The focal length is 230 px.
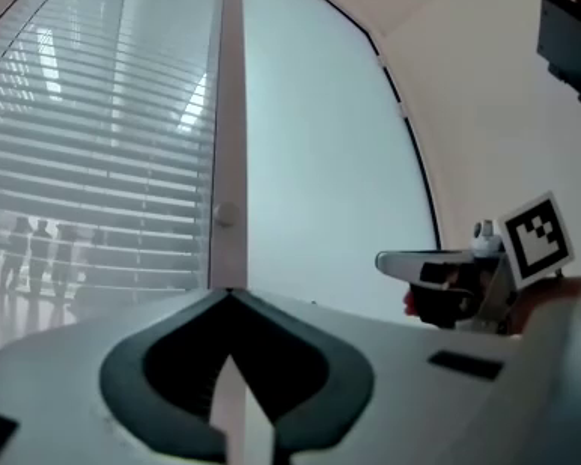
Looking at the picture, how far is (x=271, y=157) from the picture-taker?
1.335 ft

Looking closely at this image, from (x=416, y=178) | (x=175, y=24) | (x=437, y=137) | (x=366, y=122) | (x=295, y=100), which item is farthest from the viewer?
(x=437, y=137)

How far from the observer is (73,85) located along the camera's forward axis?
6.47 inches

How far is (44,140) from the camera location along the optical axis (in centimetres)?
14.8

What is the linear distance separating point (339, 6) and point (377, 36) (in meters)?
0.347

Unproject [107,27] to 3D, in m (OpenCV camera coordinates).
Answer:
(-0.278, -0.317, 0.186)

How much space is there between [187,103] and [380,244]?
1.886ft

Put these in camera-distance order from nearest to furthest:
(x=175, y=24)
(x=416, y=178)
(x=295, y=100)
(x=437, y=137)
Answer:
(x=175, y=24)
(x=295, y=100)
(x=416, y=178)
(x=437, y=137)

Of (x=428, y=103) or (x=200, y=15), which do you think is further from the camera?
(x=428, y=103)

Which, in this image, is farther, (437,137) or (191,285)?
(437,137)

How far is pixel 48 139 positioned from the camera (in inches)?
5.98

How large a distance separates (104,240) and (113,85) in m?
0.217

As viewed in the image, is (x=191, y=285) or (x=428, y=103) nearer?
(x=191, y=285)

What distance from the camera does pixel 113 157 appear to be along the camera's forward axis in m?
0.208

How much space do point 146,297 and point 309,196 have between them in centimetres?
34.2

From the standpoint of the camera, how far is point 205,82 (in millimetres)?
302

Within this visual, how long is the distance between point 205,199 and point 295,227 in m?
0.189

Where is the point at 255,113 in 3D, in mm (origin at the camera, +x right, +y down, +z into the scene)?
(-61, -228, 393)

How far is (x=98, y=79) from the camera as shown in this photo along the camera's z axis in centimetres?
18.8

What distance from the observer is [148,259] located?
23.2cm

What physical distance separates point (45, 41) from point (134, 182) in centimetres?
27.2

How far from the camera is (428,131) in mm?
1150

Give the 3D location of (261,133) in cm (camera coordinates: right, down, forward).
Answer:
(-5.0, -18.6, 39.6)
